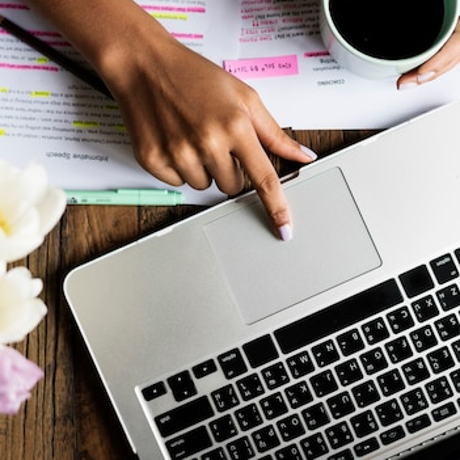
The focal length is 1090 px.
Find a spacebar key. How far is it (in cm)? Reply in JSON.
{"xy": [338, 316], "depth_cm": 76.8}
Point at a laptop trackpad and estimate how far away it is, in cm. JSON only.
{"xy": [298, 257], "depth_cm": 77.3}
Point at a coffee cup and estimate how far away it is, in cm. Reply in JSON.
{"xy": [395, 5], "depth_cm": 75.9}
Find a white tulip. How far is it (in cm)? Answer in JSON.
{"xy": [1, 211], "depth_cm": 52.9}
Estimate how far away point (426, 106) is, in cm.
80.4
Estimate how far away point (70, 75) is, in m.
0.81
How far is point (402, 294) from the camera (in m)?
0.77
